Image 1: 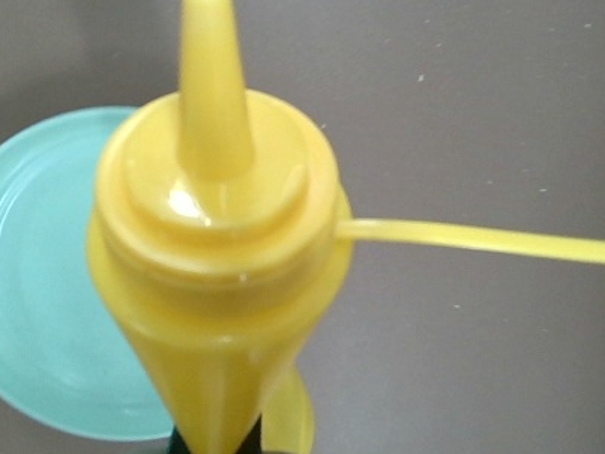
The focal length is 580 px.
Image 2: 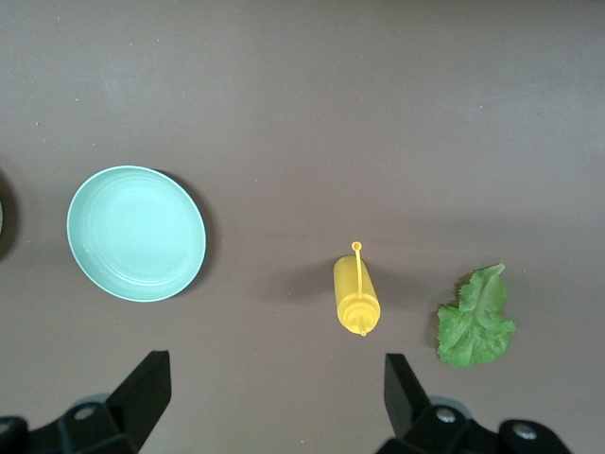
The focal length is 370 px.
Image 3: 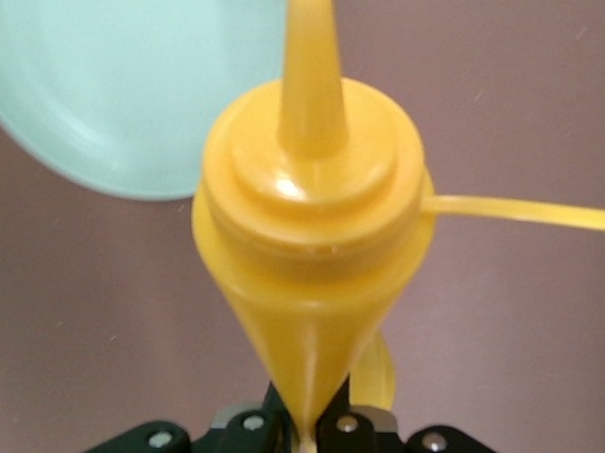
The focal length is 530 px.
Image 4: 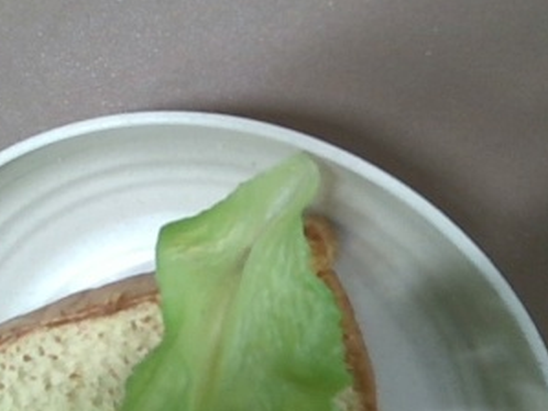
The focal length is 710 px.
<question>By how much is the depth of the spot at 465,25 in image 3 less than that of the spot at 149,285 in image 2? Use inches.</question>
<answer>9.4</answer>
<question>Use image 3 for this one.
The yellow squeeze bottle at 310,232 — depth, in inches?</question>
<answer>4.0</answer>
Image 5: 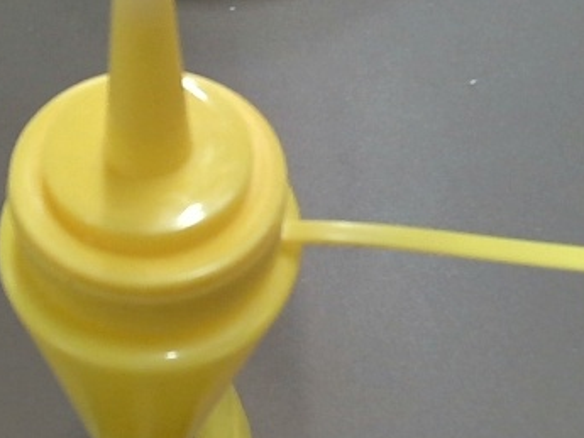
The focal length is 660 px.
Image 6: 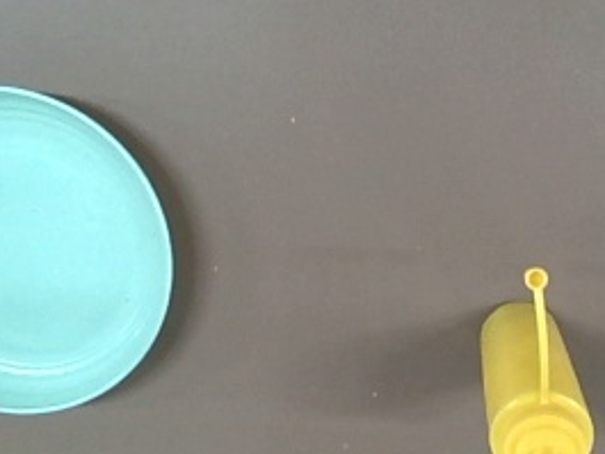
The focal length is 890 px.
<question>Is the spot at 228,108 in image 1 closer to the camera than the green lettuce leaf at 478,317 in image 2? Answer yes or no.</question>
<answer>yes</answer>
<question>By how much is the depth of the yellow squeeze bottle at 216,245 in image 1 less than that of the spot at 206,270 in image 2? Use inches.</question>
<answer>17.5</answer>
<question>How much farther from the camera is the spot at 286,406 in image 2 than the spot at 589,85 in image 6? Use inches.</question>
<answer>4.5</answer>
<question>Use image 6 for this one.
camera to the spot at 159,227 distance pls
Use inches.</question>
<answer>20.6</answer>
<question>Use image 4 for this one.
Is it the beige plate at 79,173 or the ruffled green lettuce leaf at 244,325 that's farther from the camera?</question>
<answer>beige plate</answer>
